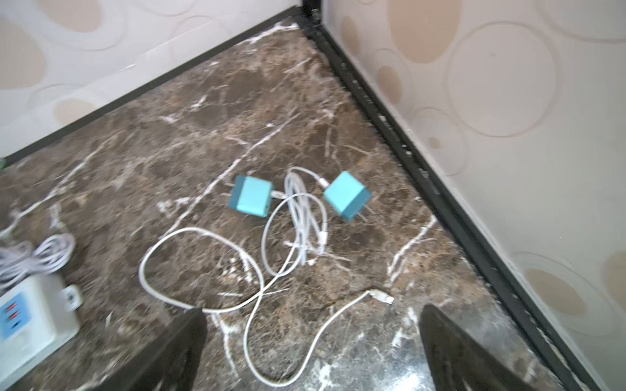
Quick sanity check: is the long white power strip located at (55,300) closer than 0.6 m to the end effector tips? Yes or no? Yes
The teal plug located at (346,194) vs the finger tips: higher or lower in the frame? Higher
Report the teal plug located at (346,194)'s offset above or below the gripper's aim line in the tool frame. 0.030 m down
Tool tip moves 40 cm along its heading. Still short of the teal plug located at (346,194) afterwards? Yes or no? No
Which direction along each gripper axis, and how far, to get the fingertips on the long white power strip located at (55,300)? 0.296 m left / 0.126 m down / 0.109 m forward
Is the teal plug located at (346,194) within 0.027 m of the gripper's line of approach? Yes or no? No
